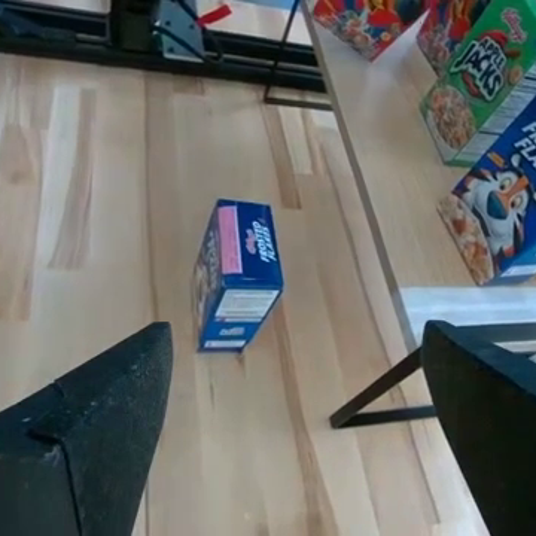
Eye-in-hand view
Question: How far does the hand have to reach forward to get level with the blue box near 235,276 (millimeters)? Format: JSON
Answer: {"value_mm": 199}

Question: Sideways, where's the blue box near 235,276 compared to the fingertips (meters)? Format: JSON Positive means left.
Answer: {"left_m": 0.028}

